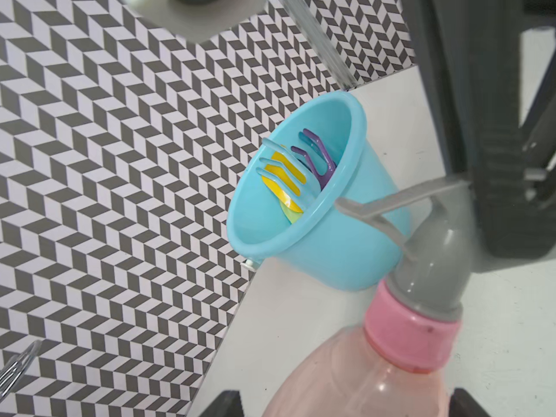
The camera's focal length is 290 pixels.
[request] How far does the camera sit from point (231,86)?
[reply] Approximately 64.8 centimeters.
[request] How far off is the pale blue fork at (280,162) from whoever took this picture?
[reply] Approximately 43.3 centimeters.
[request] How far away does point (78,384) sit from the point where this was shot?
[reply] Approximately 52.2 centimeters.
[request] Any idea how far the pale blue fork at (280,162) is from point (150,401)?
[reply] Approximately 49.9 centimeters.
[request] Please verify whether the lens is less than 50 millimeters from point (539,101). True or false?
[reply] False.
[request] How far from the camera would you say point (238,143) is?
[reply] Approximately 66.2 centimeters.
